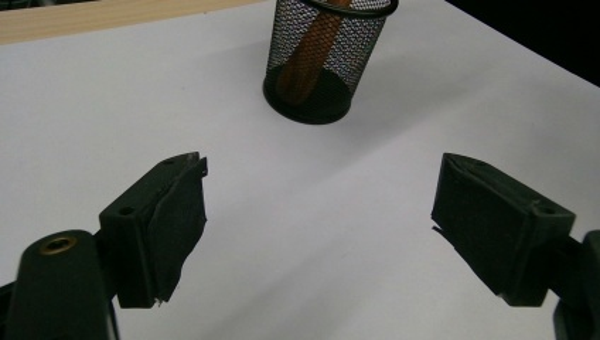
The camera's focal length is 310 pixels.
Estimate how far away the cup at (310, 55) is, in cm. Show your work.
Actual span ≈ 7.5 cm
Edges: (270, 49), (365, 64)
Apparent span = sqrt((365 - 270)^2 + (64 - 49)^2) = 96 px
Depth = focal length * actual span / apparent span = 310 * 7.5 / 96 = 24.2 cm
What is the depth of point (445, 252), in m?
0.21
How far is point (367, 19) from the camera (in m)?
0.20
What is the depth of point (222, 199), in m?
0.20
